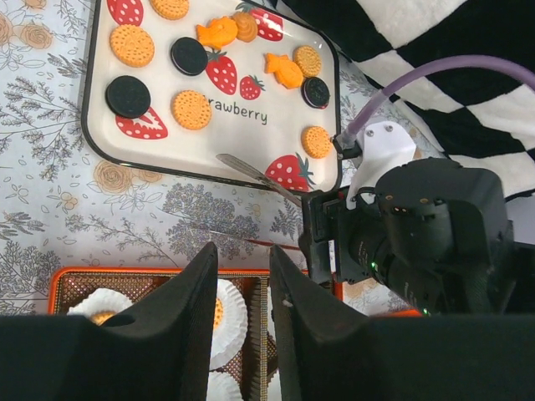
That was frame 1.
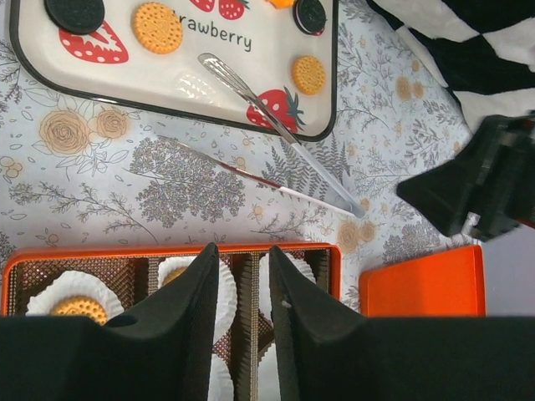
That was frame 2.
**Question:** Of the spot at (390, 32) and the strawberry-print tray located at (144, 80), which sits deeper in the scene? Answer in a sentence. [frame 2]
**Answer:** The spot at (390, 32) is further.

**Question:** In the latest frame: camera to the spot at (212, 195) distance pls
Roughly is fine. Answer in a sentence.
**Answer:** The camera is 385 millimeters from the spot at (212, 195).

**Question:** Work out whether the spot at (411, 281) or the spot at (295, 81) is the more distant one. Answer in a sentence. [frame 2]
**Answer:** I think the spot at (411, 281).

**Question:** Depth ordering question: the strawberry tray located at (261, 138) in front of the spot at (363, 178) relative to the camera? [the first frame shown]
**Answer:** No.

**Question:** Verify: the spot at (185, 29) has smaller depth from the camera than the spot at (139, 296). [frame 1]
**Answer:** No.

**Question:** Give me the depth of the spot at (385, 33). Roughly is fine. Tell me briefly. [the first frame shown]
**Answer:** 474 millimeters from the camera.

